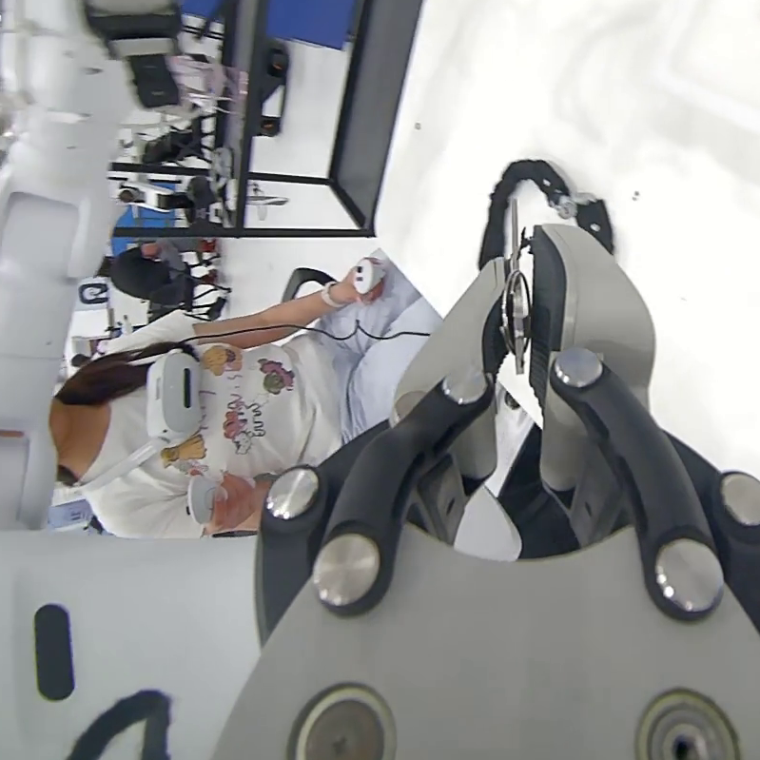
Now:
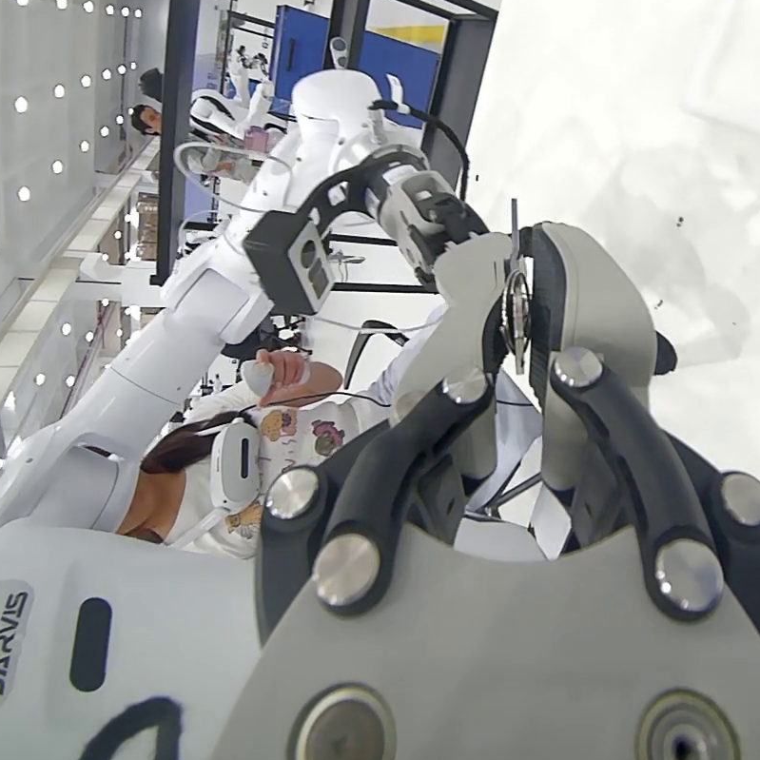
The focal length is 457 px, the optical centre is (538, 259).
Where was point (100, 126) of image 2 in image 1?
out of view
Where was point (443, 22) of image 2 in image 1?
out of view
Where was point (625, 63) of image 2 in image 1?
[584, 18]
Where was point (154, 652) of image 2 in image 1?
[123, 643]
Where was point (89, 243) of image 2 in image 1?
out of view
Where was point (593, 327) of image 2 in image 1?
moved
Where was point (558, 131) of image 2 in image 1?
[509, 84]
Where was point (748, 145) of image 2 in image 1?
[709, 124]
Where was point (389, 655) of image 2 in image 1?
on the gripper
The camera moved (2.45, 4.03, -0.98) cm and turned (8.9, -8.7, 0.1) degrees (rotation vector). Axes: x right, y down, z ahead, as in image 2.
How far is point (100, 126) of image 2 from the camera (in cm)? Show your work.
Match in image 1: out of view, so can't triangulate
Depth ≈ 514.3 cm
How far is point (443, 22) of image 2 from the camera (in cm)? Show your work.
Match in image 1: out of view, so can't triangulate
Depth ≈ 230.6 cm
